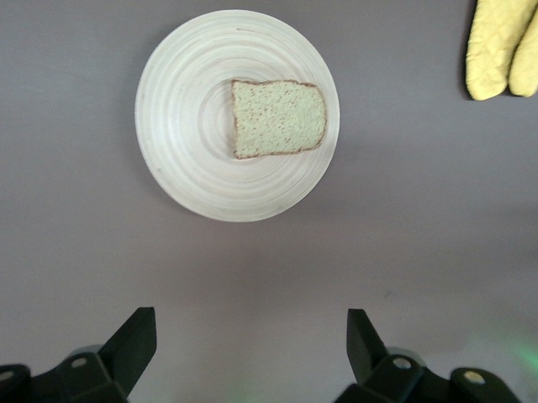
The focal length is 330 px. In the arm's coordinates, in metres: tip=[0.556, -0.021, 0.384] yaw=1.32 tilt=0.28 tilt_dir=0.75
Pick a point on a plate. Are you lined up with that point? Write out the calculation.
Plate: at (189, 126)
Going straight down, the gripper lands at: (209, 192)
Error right in the picture ≈ -0.023 m
Error up in the picture ≈ 0.101 m
Picture right, in the arm's axes = (cos(yaw), sin(yaw)) = (cos(1.32), sin(1.32)) = (0.248, 0.969)
Picture up, in the arm's axes = (-sin(yaw), cos(yaw)) = (-0.969, 0.248)
Move = error right × picture right + error up × picture up = -0.023 × (0.248, 0.969) + 0.101 × (-0.969, 0.248) = (-0.104, 0.003) m
New position = tip + move = (0.556, -0.021) + (-0.104, 0.003) = (0.452, -0.018) m
Distance to move = √((-0.104)² + 0.003²) = 0.104 m
Lined up (within 0.02 m)? 0.104 ≥ 0.02, so no
